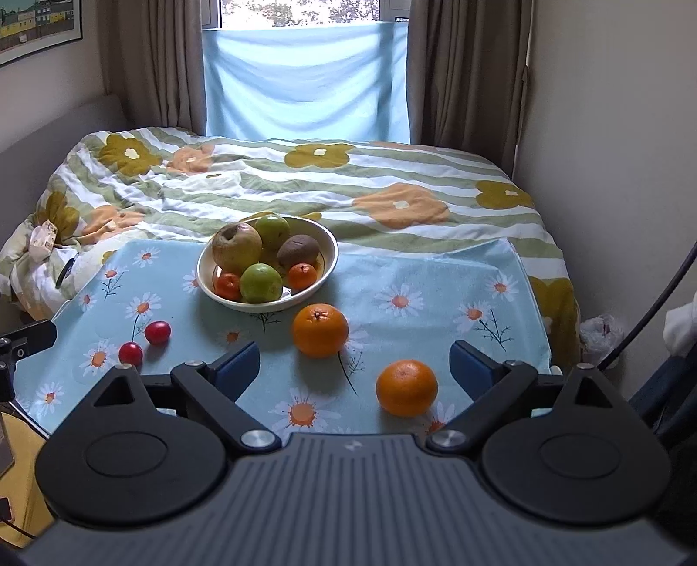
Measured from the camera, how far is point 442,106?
137.3 centimetres

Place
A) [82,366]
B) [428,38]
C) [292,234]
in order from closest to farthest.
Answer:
1. [82,366]
2. [292,234]
3. [428,38]

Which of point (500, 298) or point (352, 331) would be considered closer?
point (352, 331)

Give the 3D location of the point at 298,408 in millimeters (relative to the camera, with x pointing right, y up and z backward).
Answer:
(-53, -141, -302)

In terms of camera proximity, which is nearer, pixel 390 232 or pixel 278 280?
pixel 278 280

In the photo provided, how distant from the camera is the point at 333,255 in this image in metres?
0.435

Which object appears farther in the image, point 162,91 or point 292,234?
point 162,91

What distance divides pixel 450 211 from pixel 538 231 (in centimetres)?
27.2

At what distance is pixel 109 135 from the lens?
1.077 metres

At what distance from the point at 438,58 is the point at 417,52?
10.3 cm

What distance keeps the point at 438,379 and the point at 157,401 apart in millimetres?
304

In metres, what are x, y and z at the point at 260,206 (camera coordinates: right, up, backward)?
(-0.286, 0.193, -0.981)

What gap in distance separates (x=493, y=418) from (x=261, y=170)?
4.015 ft

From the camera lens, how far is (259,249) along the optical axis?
429 millimetres

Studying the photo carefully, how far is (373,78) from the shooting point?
1455mm

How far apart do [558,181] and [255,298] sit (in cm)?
114.3

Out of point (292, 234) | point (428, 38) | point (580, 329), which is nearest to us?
point (292, 234)

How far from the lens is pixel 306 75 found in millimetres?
1458

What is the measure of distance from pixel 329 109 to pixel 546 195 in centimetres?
114.2

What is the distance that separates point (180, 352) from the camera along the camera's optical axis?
13.57 inches

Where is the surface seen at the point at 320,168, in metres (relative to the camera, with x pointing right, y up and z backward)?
(-0.113, 0.366, -1.157)

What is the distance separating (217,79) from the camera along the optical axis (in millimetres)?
1467

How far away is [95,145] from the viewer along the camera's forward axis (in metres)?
1.013
